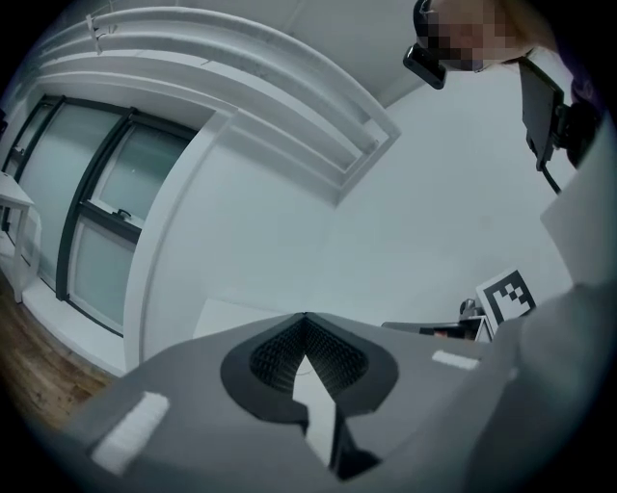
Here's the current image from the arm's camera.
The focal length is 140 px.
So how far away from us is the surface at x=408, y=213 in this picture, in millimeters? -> 571 millimeters
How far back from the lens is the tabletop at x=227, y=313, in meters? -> 0.574 meters
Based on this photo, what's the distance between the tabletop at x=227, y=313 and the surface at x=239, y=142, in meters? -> 0.964 meters
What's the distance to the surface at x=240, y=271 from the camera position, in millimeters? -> 750 millimeters
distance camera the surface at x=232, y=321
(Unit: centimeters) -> 52.5 centimeters
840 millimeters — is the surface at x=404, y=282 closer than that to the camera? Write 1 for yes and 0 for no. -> 1
